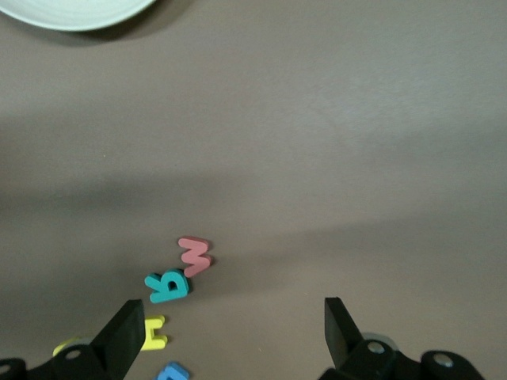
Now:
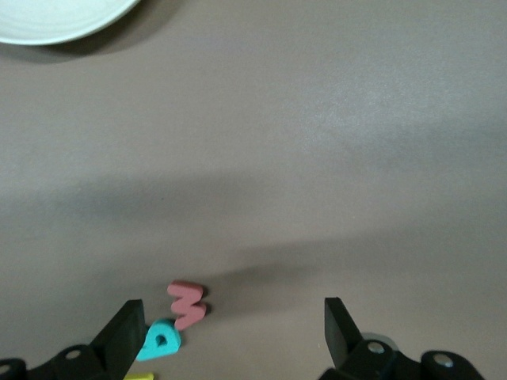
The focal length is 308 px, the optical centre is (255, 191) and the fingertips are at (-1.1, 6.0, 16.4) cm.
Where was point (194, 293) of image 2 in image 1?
[201, 246]
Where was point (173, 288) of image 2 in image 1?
[184, 241]
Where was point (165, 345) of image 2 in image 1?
[175, 290]
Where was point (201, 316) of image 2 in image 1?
[207, 265]
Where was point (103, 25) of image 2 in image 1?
[127, 17]
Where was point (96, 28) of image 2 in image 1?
[121, 20]
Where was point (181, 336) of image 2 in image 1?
[189, 284]
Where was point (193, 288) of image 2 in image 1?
[201, 242]
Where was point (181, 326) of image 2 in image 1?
[190, 274]
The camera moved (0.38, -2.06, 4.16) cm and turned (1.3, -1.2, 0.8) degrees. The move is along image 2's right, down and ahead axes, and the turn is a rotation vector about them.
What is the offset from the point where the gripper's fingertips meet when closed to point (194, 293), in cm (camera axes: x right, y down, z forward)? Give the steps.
Match in image 1: (201, 246)
Lens distortion: small
Without the rotation = (201, 246) rotated by (-1.3, 1.2, -0.8) degrees = (208, 254)
Parallax in y = 254 - 293 = -39 px
Pixels from centre = 254 - 191 = 63 px
Depth = (focal length * move down - pixels from centre * move ahead) / parallax = (308 * (-2.06) - 63 * 4.16) / (-39) = (-634.48 - 262.08) / (-39) = -896.56 / (-39) = 23.0 cm
Right of the camera = (x - centre x) * depth / focal length = (194 - 255) * 23.0 / 308 = -4.6 cm
Down from the camera = (y - centre y) * depth / focal length = (293 - 191) * 23.0 / 308 = 7.6 cm
Offset = (right, down, depth) - fingertips = (-4.6, 7.6, 23.0) - (-1.1, 6.0, 16.4) = (-3.5, 1.6, 6.6) cm
Between the fingers? no
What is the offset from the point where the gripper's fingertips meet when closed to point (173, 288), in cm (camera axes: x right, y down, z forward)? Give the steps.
Match in image 1: (184, 241)
Lens distortion: small
Without the rotation = (184, 241) rotated by (-1.3, 1.2, -0.8) degrees = (191, 249)
Parallax in y = 249 - 288 = -39 px
Pixels from centre = 249 - 191 = 58 px
Depth = (focal length * move down - pixels from centre * move ahead) / parallax = (308 * (-2.06) - 58 * 4.16) / (-39) = (-634.48 - 241.28) / (-39) = -875.76 / (-39) = 22.5 cm
Right of the camera = (x - centre x) * depth / focal length = (173 - 255) * 22.5 / 308 = -6.0 cm
Down from the camera = (y - centre y) * depth / focal length = (288 - 191) * 22.5 / 308 = 7.1 cm
Offset = (right, down, depth) - fingertips = (-6.0, 7.1, 22.5) - (-1.1, 6.0, 16.4) = (-4.9, 1.1, 6.1) cm
Between the fingers? no
